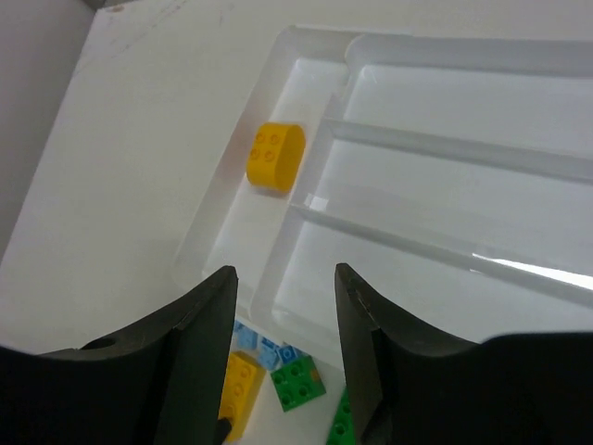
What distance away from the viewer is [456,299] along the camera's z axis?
26.3cm

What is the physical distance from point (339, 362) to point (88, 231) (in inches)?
14.56

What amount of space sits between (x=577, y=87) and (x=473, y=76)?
0.073 m

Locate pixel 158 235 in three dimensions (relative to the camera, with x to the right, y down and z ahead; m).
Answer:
(-0.157, 0.012, 0.411)

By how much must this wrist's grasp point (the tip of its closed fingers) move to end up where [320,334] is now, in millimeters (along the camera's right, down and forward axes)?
(23, 71, 152)

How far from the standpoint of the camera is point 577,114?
0.852 ft

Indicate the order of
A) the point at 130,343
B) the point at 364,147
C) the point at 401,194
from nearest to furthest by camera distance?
the point at 130,343 → the point at 401,194 → the point at 364,147

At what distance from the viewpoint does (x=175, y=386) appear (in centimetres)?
7.7

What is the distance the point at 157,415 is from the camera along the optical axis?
0.221 feet

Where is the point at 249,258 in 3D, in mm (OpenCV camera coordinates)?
(-46, 31, 350)

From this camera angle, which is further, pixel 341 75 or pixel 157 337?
pixel 341 75

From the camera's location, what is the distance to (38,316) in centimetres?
46.9

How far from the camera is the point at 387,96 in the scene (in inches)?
12.92

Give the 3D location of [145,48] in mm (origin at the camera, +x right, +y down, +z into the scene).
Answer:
(-222, -255, 525)

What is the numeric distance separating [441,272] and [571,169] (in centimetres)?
11.3

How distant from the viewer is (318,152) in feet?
1.044

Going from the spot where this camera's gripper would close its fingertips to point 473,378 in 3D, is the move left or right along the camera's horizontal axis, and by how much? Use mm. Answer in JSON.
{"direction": "right", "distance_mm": 24}

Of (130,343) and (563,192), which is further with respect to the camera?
(563,192)

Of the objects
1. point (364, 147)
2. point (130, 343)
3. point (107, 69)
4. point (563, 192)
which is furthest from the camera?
point (107, 69)

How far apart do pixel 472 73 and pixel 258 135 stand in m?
0.188

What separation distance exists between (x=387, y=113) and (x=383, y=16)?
0.368 feet

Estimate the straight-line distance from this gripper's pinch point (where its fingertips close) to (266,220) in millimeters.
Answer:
206

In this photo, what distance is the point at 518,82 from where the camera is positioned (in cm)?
28.3

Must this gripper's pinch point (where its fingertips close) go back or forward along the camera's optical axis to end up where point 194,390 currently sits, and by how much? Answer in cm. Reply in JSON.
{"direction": "back", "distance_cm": 6.0}

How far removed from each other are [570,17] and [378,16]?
159 mm

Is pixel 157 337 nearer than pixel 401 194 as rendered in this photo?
Yes

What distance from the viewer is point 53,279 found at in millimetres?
477
